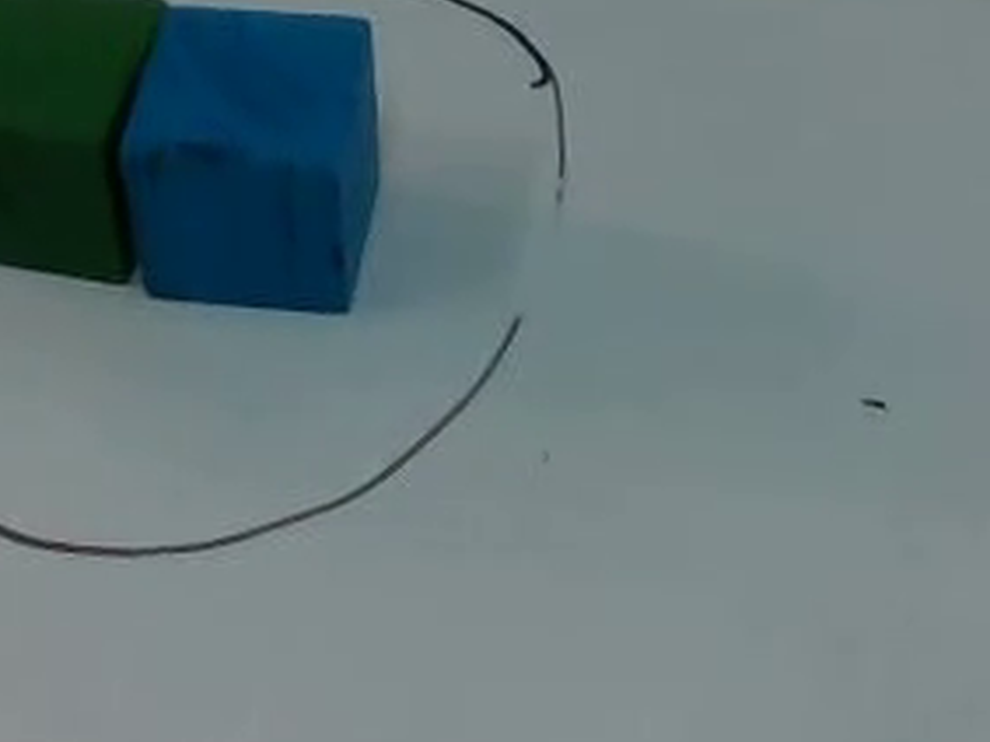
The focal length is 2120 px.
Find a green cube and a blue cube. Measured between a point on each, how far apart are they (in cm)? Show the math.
Green cube: at (15, 99), depth ≈ 47.3 cm
Blue cube: at (250, 141), depth ≈ 46.1 cm
Difference in the image plane ≈ 5.4 cm
Depth difference = 47.3 - 46.1 = 1.2 cm
Total distance = √(difference in the image plane² + depth difference²) = √(5.4² + 1.2²) = 5.5 cm
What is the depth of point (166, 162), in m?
0.46
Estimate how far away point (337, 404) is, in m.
0.48
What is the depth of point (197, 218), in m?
0.48
